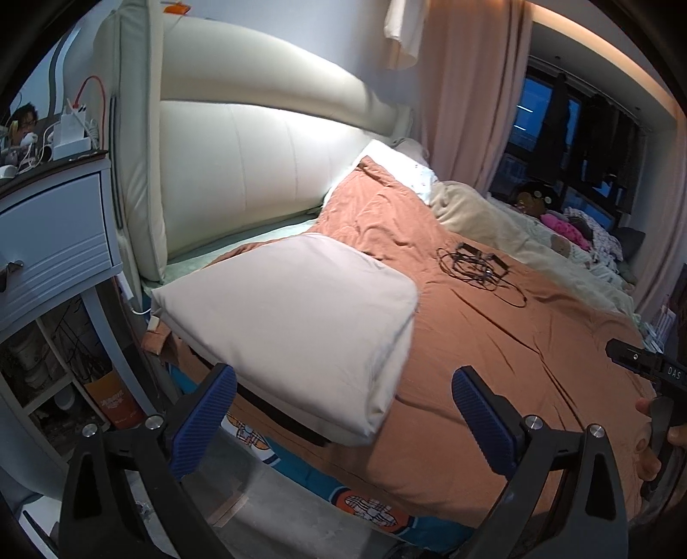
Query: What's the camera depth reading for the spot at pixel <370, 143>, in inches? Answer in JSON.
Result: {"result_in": 46.4}
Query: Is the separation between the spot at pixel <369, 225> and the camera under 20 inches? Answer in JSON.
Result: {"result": false}
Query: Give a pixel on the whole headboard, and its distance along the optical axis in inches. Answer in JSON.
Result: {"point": [266, 142], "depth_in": 25.9}
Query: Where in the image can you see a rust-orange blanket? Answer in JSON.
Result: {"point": [494, 344]}
